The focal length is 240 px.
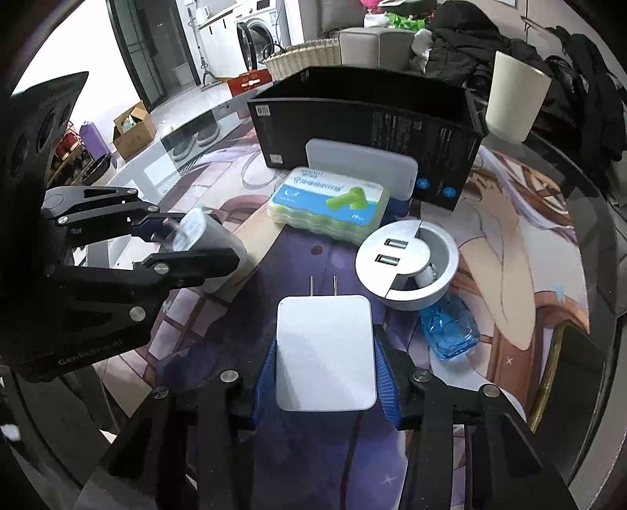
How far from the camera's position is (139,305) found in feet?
0.250

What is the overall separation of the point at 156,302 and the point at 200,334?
2.39 inches

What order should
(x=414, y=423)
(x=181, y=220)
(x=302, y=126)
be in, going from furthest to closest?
(x=302, y=126) → (x=181, y=220) → (x=414, y=423)

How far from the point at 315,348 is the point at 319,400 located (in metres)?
0.023

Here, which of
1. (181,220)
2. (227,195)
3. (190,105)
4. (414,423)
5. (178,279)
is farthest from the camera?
(190,105)

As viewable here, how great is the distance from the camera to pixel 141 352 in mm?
134

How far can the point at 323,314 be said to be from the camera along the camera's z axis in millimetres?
110

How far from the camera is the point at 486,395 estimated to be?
6.1 centimetres

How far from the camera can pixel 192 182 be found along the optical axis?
0.723 feet

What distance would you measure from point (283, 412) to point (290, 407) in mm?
30

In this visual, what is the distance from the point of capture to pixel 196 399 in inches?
2.64

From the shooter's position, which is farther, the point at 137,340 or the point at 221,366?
the point at 221,366

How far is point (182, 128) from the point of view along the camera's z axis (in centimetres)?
33.2

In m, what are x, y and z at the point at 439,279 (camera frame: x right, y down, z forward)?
(0.056, 0.004, 0.108)

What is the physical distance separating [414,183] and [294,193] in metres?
0.086

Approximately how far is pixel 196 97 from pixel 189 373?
279.3cm

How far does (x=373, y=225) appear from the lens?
0.488ft

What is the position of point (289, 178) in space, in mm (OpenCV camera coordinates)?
(-27, -72, 174)

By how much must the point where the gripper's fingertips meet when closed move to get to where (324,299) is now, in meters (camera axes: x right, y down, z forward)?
(-0.001, -0.024, -0.016)

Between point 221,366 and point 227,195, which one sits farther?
point 227,195

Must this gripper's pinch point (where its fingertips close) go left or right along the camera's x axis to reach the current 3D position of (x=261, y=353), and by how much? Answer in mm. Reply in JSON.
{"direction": "left", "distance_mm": 27}

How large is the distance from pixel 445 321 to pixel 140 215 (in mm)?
186

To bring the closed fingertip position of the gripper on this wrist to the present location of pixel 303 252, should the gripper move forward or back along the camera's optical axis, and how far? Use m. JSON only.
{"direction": "forward", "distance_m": 0.033}

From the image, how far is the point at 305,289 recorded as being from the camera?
0.149 meters

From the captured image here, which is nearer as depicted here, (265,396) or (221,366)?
(265,396)

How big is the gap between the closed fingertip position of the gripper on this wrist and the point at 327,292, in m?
0.030

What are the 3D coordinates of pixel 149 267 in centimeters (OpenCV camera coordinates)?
(-8.2, -0.2, 9.1)
